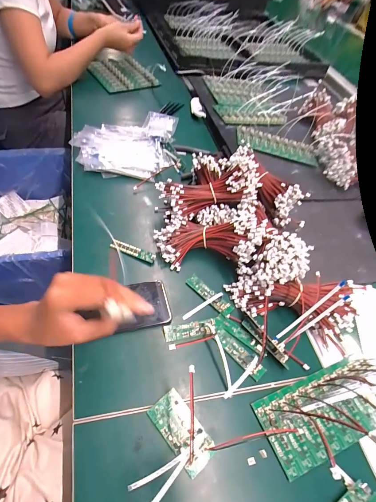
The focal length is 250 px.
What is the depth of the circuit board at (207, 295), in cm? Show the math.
Edge pixels: (188, 278), (231, 312)
True size ~ 8.8 cm
Apparent size = sqrt((231 - 188)**2 + (312 - 278)**2) = 55 px
Depth = focal length * true size / apparent size = 250 * 8.8 / 55 = 40.0 cm
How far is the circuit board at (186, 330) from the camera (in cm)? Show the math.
Edge pixels: (164, 334), (215, 328)
True size ~ 7.6 cm
Apparent size = sqrt((215 - 164)**2 + (334 - 328)**2) = 51 px
Depth = focal length * true size / apparent size = 250 * 7.6 / 51 = 37.3 cm
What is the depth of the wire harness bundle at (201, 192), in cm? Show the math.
Edge pixels: (160, 197), (257, 162)
True size ~ 18.0 cm
Apparent size = sqrt((257 - 160)**2 + (197 - 162)**2) = 103 px
Depth = focal length * true size / apparent size = 250 * 18.0 / 103 = 43.7 cm
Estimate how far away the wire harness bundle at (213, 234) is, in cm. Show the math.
Edge pixels: (158, 251), (271, 226)
True size ~ 19.5 cm
Apparent size = sqrt((271 - 158)**2 + (251 - 226)**2) = 116 px
Depth = focal length * true size / apparent size = 250 * 19.5 / 116 = 42.0 cm
